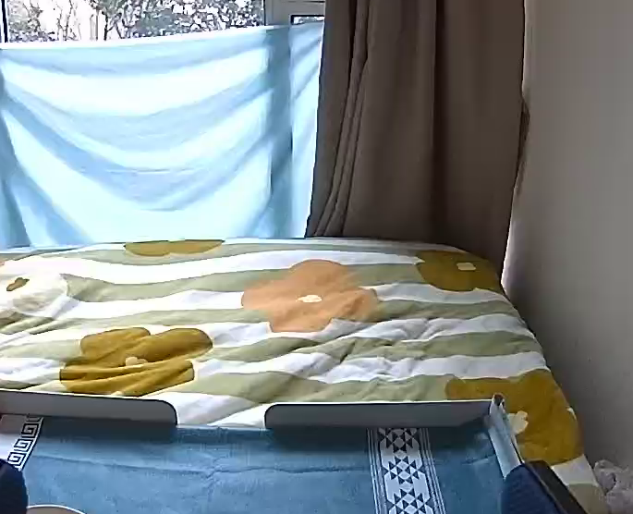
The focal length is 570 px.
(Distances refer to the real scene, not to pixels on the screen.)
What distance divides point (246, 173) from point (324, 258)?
1.641 ft

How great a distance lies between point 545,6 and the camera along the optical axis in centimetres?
122.0

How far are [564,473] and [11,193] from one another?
69.95 inches

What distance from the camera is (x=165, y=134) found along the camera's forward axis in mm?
1677

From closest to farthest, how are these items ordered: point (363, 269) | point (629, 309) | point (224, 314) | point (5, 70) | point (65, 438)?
point (65, 438) < point (629, 309) < point (224, 314) < point (363, 269) < point (5, 70)

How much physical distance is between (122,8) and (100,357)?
1.11 metres

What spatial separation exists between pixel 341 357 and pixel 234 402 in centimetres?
25.5

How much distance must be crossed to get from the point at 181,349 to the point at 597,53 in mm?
1042

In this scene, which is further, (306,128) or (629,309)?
(306,128)

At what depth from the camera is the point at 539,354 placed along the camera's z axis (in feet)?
3.49

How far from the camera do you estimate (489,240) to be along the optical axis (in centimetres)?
157.9

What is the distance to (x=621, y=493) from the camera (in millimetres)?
820

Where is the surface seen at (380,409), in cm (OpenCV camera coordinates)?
(7.3, 16.9, 62.2)

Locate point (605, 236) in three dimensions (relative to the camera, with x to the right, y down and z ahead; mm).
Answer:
(580, -51, 1035)

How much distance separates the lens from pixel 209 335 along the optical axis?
3.703ft

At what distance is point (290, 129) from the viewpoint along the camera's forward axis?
5.596ft

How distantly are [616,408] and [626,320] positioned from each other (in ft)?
0.56

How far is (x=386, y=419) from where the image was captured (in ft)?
2.06

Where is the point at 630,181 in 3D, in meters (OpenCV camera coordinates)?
(0.585, -0.149, 0.937)

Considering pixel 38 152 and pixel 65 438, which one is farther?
pixel 38 152

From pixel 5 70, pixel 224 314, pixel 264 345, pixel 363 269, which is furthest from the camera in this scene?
pixel 5 70

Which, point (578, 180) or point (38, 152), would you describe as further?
point (38, 152)

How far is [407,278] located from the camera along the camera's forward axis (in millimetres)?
1325
